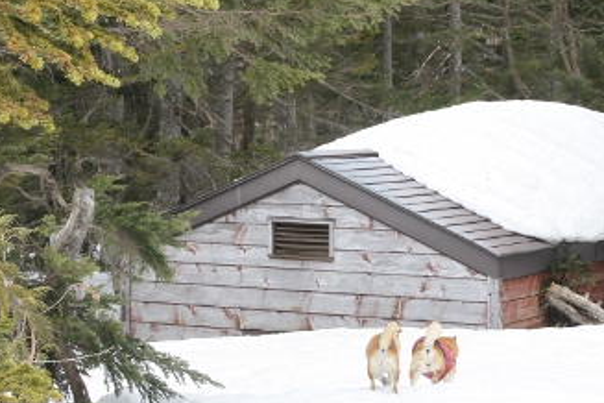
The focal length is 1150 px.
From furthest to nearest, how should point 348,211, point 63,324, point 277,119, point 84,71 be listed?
point 277,119, point 348,211, point 63,324, point 84,71

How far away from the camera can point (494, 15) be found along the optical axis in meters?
26.6

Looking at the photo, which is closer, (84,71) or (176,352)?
(84,71)

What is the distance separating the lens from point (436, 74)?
26.7m

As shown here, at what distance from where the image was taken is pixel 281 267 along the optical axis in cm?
1463

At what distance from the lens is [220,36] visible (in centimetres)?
1063

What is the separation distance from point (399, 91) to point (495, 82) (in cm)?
325

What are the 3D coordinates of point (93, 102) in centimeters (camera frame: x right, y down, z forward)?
(-294, -141, 1685)

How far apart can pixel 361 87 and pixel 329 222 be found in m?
9.44

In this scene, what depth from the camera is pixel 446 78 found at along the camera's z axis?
83.9ft

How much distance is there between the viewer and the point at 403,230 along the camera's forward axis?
1372 centimetres

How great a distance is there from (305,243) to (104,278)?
345 centimetres

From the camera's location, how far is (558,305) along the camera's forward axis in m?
13.8

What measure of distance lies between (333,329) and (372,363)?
4787 millimetres

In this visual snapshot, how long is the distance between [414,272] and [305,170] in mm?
1874

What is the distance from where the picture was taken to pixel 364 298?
554 inches

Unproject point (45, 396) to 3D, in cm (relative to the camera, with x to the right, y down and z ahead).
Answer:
(-59, 45, 277)

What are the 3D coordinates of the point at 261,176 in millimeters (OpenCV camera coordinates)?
(-495, -314, 14575)

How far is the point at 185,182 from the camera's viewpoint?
19.9 m

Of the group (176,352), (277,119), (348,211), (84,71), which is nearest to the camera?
(84,71)

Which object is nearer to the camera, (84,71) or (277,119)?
(84,71)

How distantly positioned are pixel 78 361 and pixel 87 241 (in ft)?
5.12

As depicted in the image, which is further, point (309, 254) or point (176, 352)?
point (309, 254)
